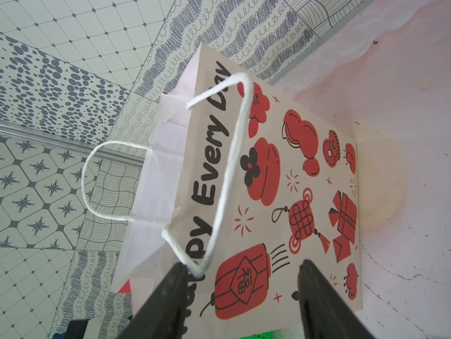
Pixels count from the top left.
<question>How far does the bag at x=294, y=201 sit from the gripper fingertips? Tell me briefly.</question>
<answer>I'd put it at 12.3 centimetres.</answer>
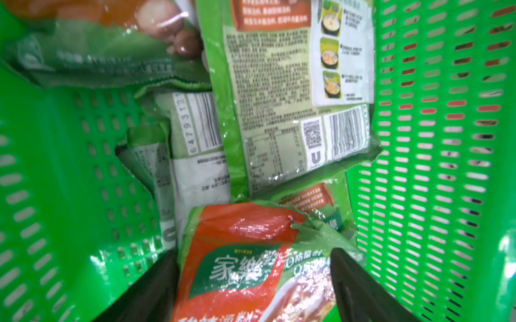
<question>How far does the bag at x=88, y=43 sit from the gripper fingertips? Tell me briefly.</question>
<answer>I'd put it at 11.7 centimetres.</answer>
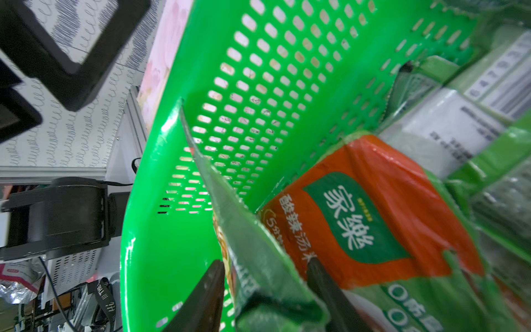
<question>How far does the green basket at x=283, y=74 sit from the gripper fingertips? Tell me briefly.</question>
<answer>I'd put it at 10.1 centimetres.</answer>
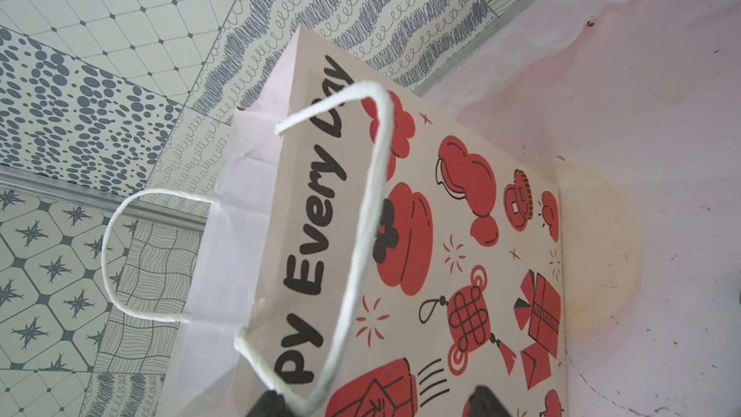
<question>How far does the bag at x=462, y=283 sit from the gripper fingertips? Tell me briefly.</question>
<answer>I'd put it at 13.5 centimetres.</answer>
